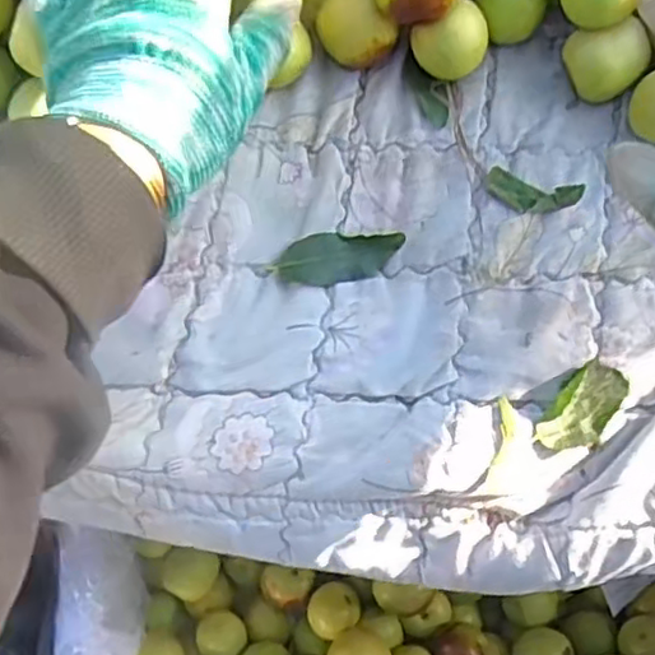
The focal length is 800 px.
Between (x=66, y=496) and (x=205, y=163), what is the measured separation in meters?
0.16

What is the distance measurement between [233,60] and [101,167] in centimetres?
7.5

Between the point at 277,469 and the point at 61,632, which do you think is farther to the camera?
the point at 61,632

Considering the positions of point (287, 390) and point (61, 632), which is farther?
point (61, 632)

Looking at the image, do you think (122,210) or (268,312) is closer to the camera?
(122,210)

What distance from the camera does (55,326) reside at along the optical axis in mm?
232

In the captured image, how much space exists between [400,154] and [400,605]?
0.959 ft

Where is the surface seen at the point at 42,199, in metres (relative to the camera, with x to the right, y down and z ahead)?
(-0.083, -0.037, 0.235)

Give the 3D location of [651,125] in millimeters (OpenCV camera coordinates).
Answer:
(154, -96, 380)

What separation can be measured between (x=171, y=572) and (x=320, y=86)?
1.066 feet

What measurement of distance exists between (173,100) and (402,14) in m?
0.13

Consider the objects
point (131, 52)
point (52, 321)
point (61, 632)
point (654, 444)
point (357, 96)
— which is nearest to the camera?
point (52, 321)

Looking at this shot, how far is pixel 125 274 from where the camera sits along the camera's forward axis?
0.26 meters

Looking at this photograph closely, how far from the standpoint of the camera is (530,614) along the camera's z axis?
537 mm

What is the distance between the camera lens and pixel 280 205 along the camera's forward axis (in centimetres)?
38.1

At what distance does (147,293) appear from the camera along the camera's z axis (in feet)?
1.22

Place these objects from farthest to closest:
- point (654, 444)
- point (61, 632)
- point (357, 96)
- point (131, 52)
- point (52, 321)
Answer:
point (61, 632) > point (357, 96) > point (654, 444) > point (131, 52) > point (52, 321)

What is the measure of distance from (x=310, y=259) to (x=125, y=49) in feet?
0.42

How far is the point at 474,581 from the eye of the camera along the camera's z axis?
0.36 meters

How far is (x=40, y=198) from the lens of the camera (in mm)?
234

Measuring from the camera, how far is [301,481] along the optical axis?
350 millimetres

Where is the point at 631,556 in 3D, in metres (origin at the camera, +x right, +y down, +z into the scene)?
(0.131, 0.098, 0.343)

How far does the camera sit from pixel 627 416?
0.36 metres
